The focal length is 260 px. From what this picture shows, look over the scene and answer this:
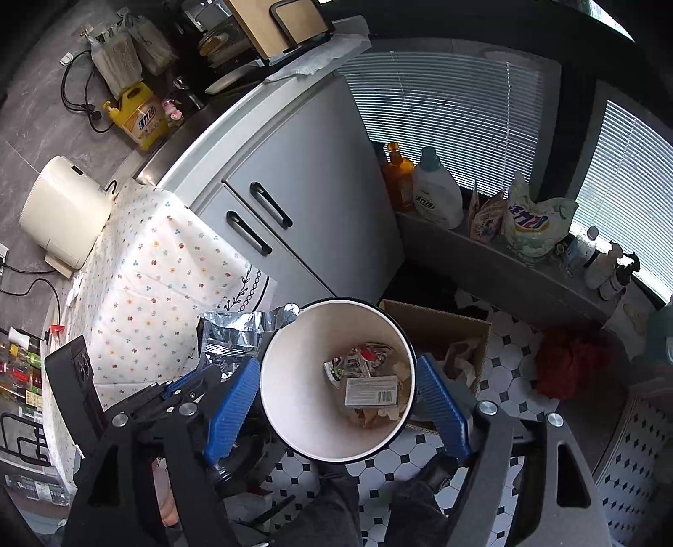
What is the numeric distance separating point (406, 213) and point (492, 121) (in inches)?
16.13

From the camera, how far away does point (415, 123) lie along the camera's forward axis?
56.2 centimetres

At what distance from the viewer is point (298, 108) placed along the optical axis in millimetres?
364

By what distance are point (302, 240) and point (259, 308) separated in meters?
0.166

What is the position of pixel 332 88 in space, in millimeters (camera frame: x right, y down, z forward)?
(-8, -382, 387)

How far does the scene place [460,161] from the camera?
0.585 m

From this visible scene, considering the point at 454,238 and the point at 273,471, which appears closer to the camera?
the point at 454,238

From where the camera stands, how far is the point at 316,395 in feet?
1.596

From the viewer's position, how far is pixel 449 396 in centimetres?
7.9

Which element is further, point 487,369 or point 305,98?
point 487,369

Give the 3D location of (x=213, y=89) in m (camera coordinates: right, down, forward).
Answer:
(-0.225, -0.366, 0.330)

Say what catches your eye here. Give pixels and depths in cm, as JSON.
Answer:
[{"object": "open cardboard box", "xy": [446, 333], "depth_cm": 64.5}, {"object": "foil wrapper", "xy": [231, 333], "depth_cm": 23.3}, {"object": "black-and-white tiled floor", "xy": [517, 400], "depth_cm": 73.3}, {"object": "barcode", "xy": [386, 397], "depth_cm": 46.9}]

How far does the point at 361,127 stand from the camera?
501 millimetres

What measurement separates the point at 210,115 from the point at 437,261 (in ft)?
2.898

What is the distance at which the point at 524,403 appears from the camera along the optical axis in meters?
0.717

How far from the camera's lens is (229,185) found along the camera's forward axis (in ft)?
1.155

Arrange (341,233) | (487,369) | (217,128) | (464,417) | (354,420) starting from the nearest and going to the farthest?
1. (464,417)
2. (217,128)
3. (354,420)
4. (341,233)
5. (487,369)

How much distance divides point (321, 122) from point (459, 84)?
1.066 feet
